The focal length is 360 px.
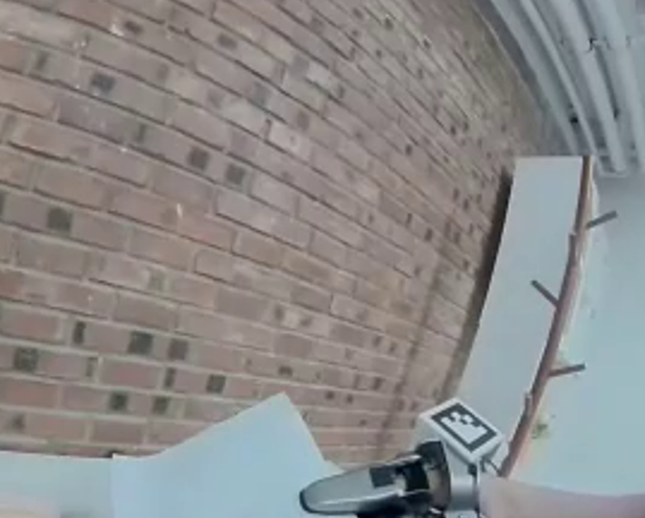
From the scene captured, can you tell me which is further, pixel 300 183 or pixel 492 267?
pixel 492 267

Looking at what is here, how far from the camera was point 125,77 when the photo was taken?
0.551 meters

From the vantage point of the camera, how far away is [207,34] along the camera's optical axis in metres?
0.645

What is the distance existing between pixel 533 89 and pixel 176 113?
6.002 ft

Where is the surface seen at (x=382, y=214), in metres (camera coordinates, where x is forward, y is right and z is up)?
(0.997, 0.159, 0.119)

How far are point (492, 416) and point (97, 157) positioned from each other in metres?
1.344

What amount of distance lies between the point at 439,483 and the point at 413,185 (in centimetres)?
92.3

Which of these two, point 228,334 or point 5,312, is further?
point 228,334

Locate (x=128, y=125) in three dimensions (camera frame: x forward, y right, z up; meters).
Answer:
(0.558, -0.313, 0.239)

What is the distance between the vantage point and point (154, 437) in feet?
1.966

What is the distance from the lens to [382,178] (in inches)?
38.88

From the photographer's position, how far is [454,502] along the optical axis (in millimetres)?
248

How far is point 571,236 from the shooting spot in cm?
92.1

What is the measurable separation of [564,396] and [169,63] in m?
1.891

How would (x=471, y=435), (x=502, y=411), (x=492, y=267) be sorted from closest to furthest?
(x=471, y=435) < (x=502, y=411) < (x=492, y=267)

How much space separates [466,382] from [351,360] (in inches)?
22.51

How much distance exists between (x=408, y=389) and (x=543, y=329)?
49.7 centimetres

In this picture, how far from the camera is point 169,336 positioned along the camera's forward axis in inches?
24.36

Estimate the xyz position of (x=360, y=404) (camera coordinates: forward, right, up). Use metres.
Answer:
(1.012, 0.124, -0.420)

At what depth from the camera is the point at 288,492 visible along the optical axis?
25.6 centimetres

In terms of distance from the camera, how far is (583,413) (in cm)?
139.7

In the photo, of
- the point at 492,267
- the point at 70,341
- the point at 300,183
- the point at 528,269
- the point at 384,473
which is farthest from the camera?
the point at 492,267

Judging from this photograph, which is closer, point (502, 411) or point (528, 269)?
point (502, 411)
